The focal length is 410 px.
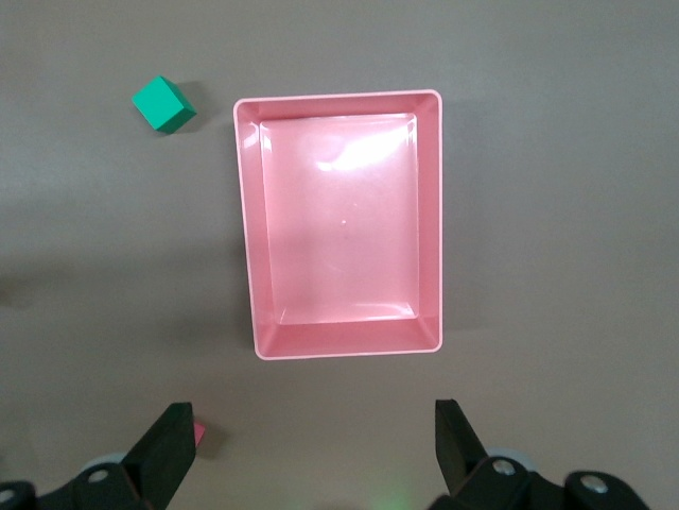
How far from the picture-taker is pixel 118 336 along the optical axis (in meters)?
0.630

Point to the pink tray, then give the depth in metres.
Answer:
(250,234), 0.521 metres

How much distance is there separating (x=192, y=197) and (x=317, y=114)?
8.41 inches

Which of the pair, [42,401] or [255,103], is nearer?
[255,103]

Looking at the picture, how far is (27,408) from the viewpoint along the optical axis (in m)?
0.655

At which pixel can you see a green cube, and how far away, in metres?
(162, 104), 0.516 metres

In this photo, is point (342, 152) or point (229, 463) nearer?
point (342, 152)

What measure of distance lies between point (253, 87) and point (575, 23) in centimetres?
43.8

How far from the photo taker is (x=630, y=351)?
629mm

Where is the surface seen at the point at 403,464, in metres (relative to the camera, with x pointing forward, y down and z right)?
(0.671, 0.342, 0.101)

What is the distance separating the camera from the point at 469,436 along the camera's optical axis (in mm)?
122

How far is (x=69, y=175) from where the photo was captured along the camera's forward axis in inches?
22.95

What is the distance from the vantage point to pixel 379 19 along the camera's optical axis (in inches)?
21.25

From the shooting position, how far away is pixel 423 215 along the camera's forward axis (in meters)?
0.562

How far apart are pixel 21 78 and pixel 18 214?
189mm

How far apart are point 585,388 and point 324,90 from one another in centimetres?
60.1

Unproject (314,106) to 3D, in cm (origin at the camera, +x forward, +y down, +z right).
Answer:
(51.0, -18.6, -3.4)

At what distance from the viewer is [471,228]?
1.947 feet

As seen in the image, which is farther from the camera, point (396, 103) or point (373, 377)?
point (373, 377)
